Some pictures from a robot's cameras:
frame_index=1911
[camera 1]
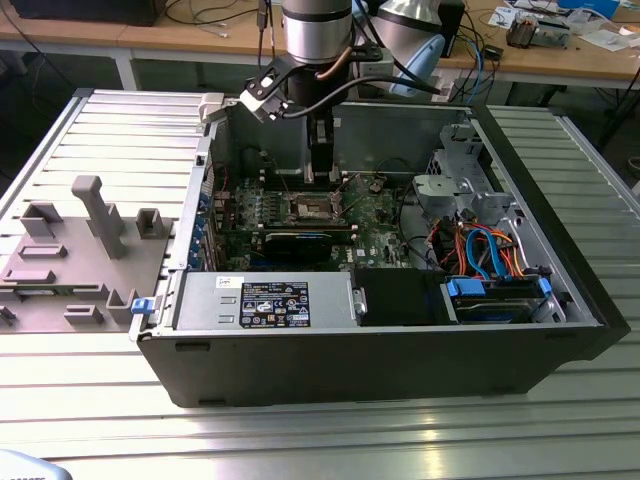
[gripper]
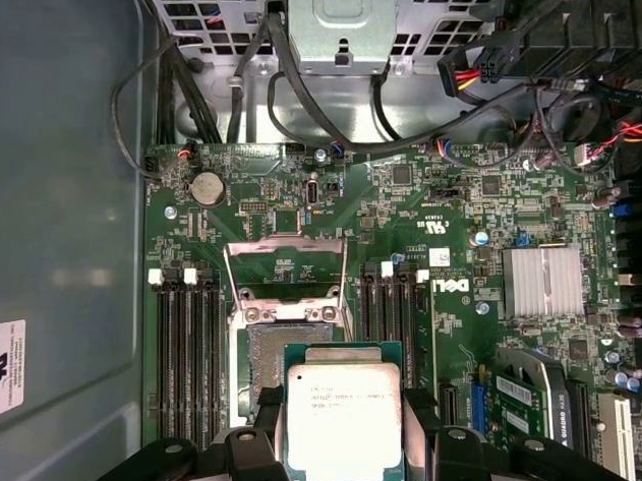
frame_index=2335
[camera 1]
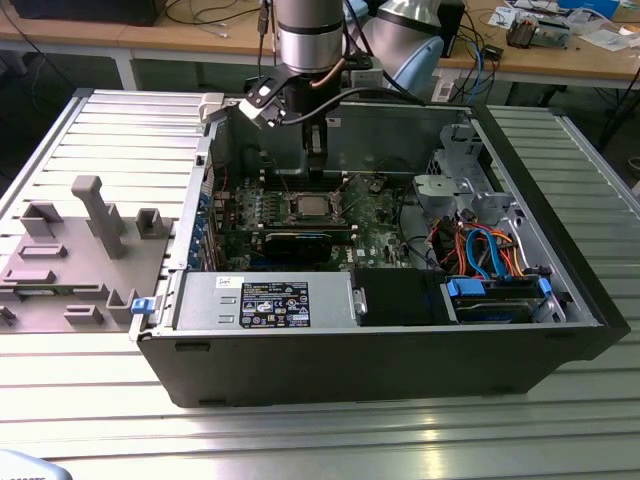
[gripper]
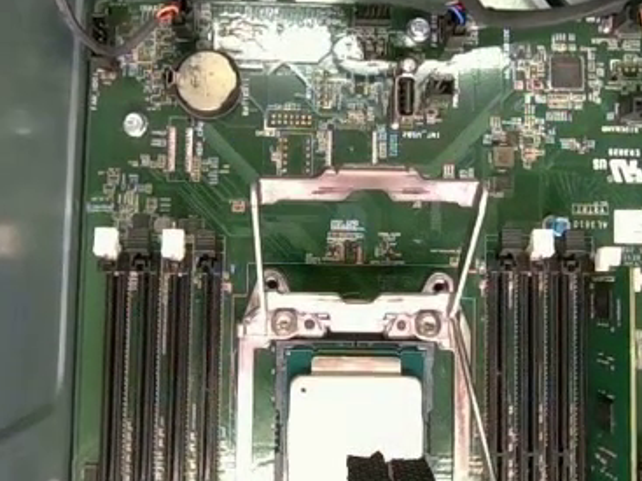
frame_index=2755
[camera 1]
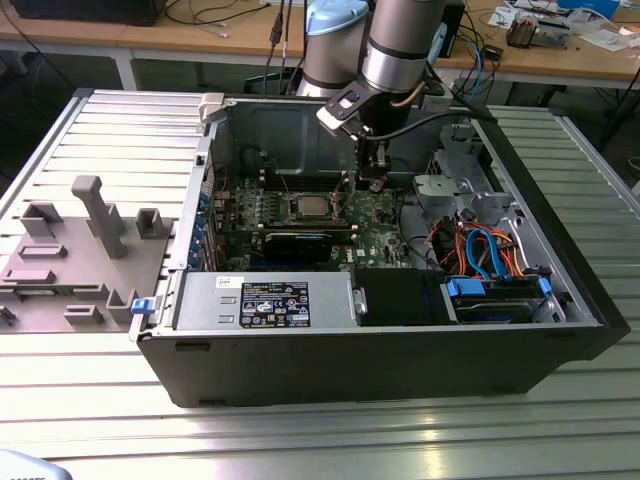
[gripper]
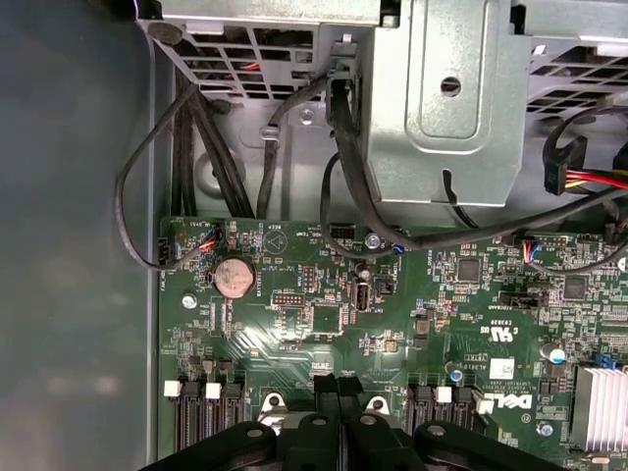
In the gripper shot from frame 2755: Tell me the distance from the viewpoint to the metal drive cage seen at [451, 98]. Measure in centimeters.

11.8 cm.

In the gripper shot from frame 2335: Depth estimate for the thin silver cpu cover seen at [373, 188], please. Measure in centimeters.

23.1 cm.

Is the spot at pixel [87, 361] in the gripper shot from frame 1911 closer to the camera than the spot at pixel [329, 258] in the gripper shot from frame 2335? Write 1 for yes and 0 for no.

1

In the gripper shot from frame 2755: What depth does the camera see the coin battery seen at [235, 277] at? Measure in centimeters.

19.8 cm.

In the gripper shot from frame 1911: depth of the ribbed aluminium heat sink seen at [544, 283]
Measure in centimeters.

24.5 cm.

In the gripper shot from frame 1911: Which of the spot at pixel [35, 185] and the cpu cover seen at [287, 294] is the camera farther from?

The cpu cover seen at [287, 294].

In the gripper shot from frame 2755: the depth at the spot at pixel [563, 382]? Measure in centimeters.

20.9 cm.

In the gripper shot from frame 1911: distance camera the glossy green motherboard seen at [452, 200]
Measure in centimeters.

25.9 cm.

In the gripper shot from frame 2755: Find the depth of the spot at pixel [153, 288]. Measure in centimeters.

20.0 cm.

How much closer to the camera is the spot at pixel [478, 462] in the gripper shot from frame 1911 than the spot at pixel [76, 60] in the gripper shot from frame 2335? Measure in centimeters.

13.6 cm.

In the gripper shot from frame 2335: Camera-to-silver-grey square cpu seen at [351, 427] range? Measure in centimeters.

22.0 cm.

